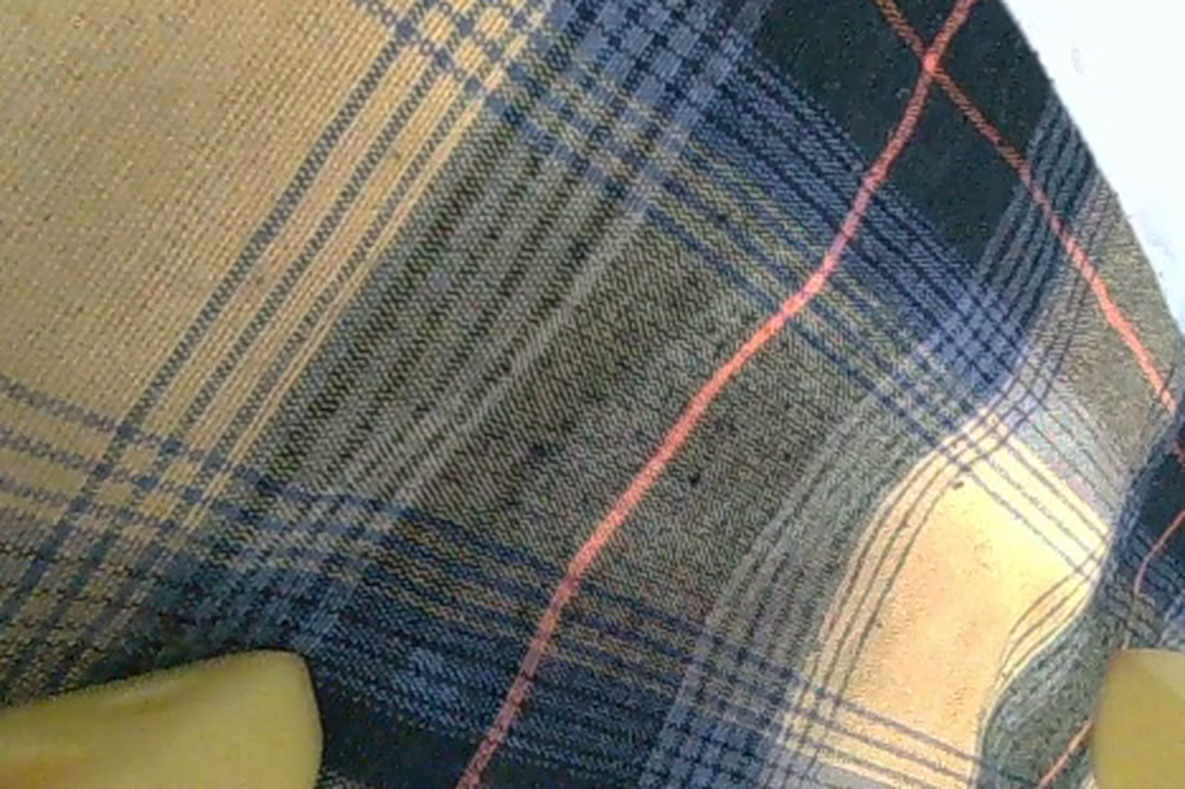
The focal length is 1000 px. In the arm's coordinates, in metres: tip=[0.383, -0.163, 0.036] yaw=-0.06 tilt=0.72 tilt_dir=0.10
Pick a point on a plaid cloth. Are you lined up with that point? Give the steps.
Plaid cloth: pixel (513, 252)
Where the gripper would land if lowered straight down: (593, 614)
Gap right in the image ~ -0.005 m
Gap up in the image ~ 0.040 m
Image right, in the arm's axes = (cos(yaw), sin(yaw)) = (cos(-0.06), sin(-0.06)) = (0.998, -0.060)
Image up, in the arm's axes = (-sin(yaw), cos(yaw)) = (0.060, 0.998)
Move = gap right * image right + gap up * image up = -0.005 * (0.998, -0.060) + 0.040 * (0.060, 0.998) = (-0.003, 0.040) m
Goal = tip + move = (0.383, -0.163) + (-0.003, 0.040) = (0.380, -0.123) m
Distance to move = sqrt((-0.003)**2 + 0.040**2) = 0.040 m
Lined up (within 0.02 m)? 0.040 >= 0.02, so no
